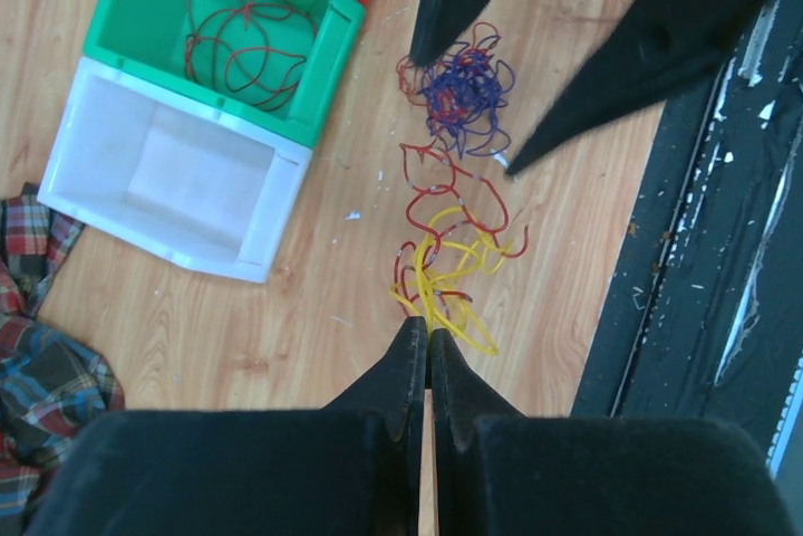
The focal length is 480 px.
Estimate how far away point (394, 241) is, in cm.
42.1
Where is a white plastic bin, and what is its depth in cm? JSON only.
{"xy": [167, 172], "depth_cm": 44.6}
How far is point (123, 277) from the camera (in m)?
0.459
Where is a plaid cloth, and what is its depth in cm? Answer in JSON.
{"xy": [34, 384], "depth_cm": 44.5}
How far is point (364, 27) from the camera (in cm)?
41.5
